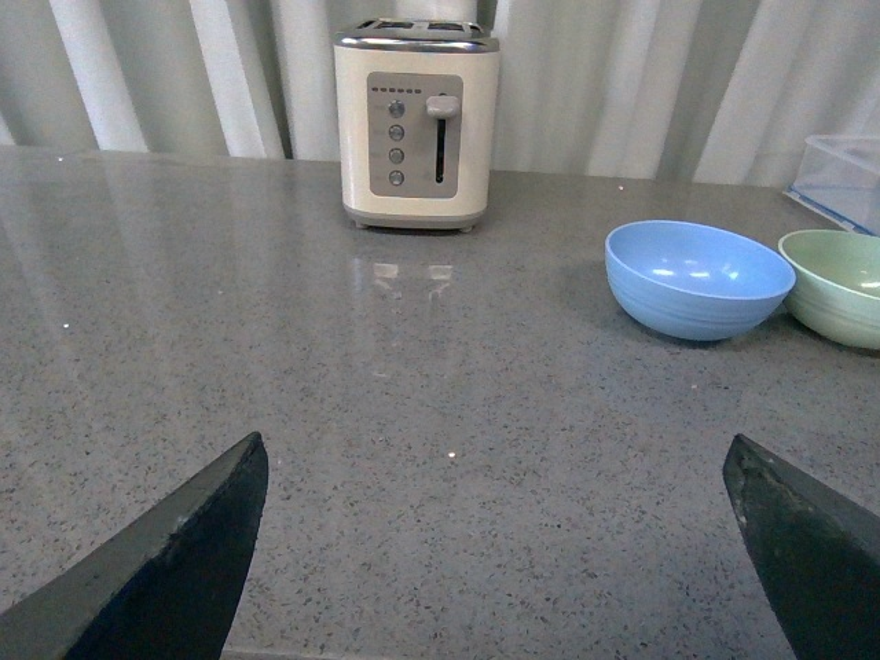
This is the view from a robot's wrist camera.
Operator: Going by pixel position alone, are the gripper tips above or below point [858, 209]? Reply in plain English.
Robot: In the camera image, the gripper tips are below point [858, 209].
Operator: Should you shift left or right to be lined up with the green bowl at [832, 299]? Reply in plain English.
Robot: Easy: right.
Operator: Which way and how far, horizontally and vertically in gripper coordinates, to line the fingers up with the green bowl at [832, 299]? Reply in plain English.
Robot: Go 27.0 centimeters to the right and 9.9 centimeters down.
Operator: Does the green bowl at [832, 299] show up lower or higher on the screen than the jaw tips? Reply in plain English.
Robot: The green bowl at [832, 299] is higher in the image.
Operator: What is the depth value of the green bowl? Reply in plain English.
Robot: About 38.5 centimeters.
